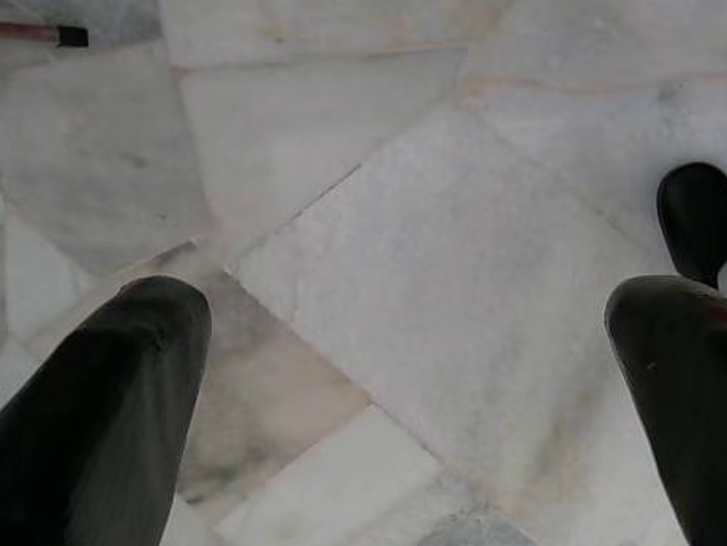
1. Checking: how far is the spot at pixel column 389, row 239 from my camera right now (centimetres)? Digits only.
70.2
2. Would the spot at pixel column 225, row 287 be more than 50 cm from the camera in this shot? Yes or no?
Yes.
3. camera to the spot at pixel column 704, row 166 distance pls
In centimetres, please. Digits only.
59.0
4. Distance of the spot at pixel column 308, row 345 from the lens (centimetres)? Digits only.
76.0
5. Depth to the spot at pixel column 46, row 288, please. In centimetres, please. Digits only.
88.5
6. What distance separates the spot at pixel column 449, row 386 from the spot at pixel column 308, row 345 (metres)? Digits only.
0.171
